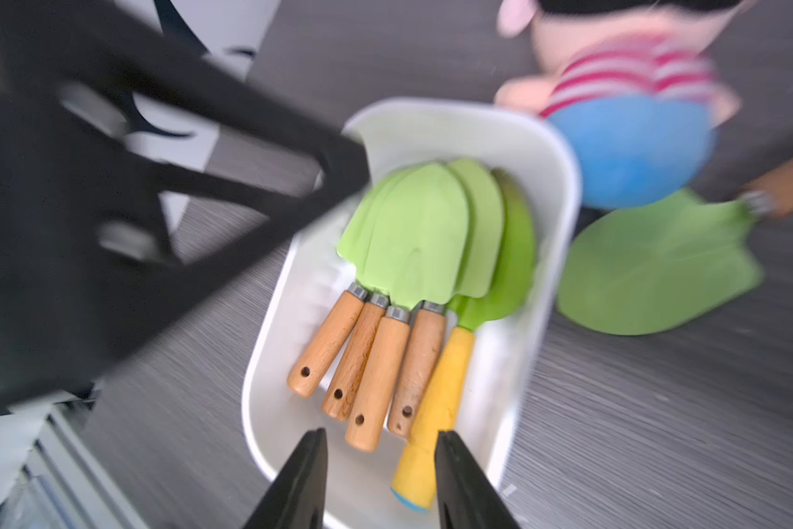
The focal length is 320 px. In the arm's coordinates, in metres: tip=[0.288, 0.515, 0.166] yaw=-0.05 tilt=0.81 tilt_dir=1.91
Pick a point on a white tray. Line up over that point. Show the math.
White tray: pixel (441, 116)
Spot straight below the gripper: (457, 401)
Gap right in the picture ≈ 0.003 m
Gap up in the picture ≈ 0.169 m
Picture right, in the arm's axes = (cos(yaw), sin(yaw)) = (cos(-0.05), sin(-0.05)) = (0.999, -0.050)
Picture up, in the arm's axes = (-sin(yaw), cos(yaw)) = (0.050, 0.999)
Move = gap right * picture right + gap up * picture up = 0.003 * (0.999, -0.050) + 0.169 * (0.050, 0.999) = (0.011, 0.169) m
Target = tip + move = (0.288, 0.515) + (0.011, 0.169) = (0.299, 0.684) m
Distance to move = sqrt(0.011^2 + 0.169^2) = 0.169 m
Lined up before moving (within 0.02 m)? 0.169 >= 0.02, so no
